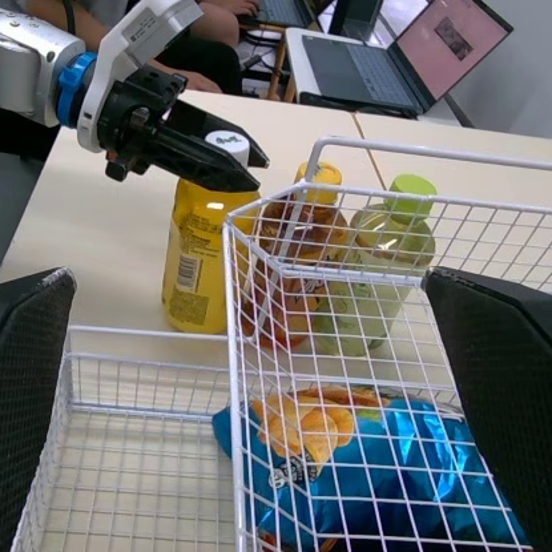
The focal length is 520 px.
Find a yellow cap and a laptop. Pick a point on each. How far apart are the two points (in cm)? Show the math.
Yellow cap: at (327, 173), depth ≈ 34.7 cm
Laptop: at (402, 79), depth ≈ 107.9 cm
Gap in the image plane ≈ 42.7 cm
Depth gap = 107.9 − 34.7 = 73.2 cm
Total distance = √(gap in the image plane² + depth gap²) = √(42.7² + 73.2²) = 84.7 cm
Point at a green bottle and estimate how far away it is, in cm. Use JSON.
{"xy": [393, 236], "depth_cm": 36.0}
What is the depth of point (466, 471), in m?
0.26
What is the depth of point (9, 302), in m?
0.08
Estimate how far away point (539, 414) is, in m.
0.07
